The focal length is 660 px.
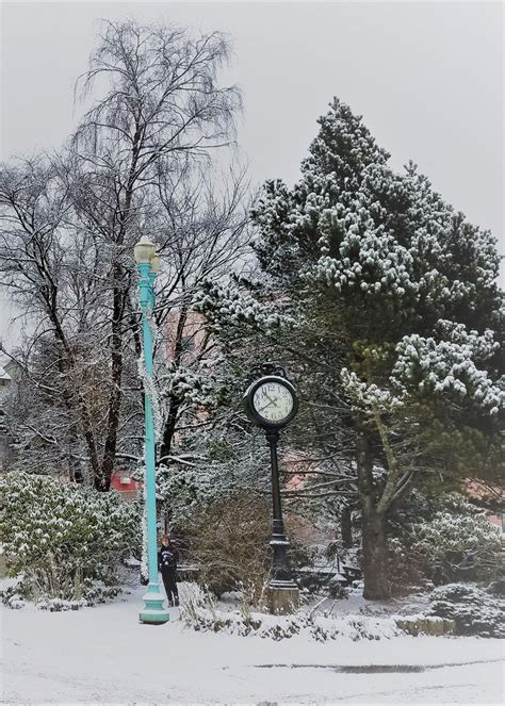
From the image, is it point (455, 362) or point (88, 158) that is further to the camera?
point (88, 158)

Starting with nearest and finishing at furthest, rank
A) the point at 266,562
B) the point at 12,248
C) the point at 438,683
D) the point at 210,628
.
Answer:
the point at 438,683 < the point at 210,628 < the point at 266,562 < the point at 12,248

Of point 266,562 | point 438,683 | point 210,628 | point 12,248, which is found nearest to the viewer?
point 438,683

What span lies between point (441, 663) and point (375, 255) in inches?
213

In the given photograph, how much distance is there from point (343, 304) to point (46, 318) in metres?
6.94

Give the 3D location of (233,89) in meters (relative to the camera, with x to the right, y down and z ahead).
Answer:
(-0.40, -5.71, 14.27)

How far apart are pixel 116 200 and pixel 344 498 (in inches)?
298

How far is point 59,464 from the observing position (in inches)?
609

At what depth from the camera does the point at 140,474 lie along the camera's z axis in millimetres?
12898

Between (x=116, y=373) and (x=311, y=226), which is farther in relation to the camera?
(x=116, y=373)

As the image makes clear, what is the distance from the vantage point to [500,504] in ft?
35.0

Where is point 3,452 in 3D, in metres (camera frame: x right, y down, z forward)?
(-7.73, 3.08, 20.41)

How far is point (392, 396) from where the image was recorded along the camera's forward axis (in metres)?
9.18

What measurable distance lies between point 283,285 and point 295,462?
326 cm

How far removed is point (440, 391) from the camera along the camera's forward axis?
27.9ft

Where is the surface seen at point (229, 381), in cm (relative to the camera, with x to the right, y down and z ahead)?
(-39, 50, 1133)

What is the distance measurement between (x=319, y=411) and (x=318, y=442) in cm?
58

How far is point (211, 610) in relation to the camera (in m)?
8.11

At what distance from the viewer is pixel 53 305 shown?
1290 centimetres

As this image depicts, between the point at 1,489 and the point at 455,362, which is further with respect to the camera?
the point at 1,489

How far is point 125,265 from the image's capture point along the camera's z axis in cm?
1316

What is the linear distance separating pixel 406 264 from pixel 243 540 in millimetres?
4934

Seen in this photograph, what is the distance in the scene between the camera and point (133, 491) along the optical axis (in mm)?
22859
